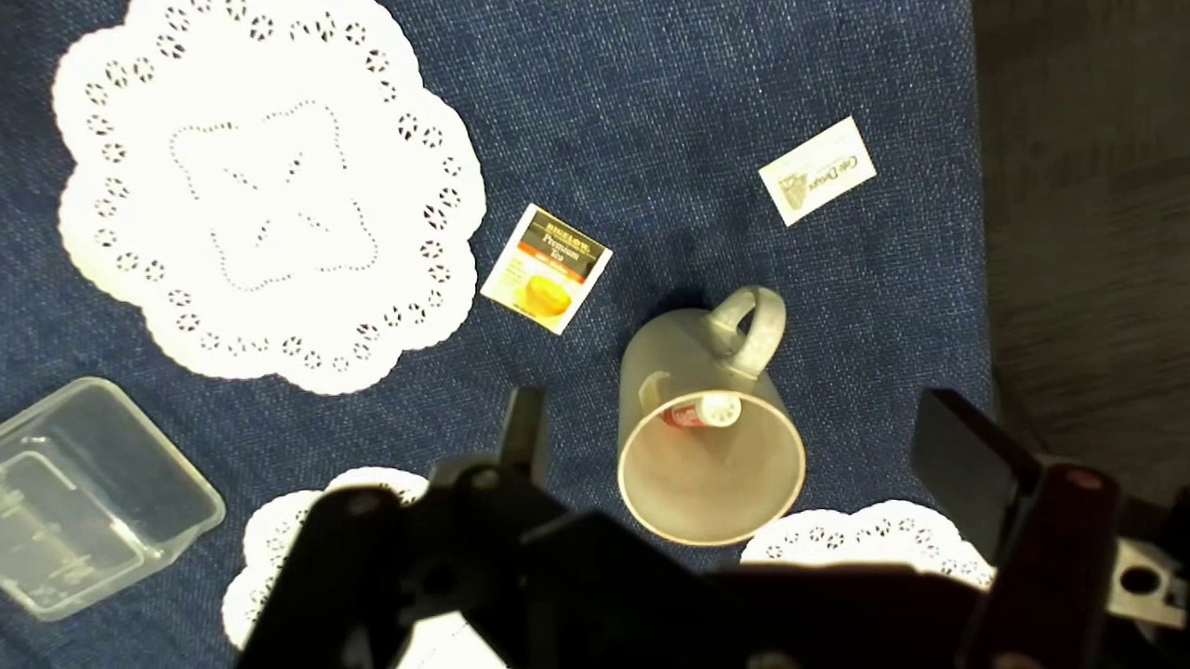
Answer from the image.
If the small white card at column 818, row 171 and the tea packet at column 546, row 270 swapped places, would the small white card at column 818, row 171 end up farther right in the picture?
no
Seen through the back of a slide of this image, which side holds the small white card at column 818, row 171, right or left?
left
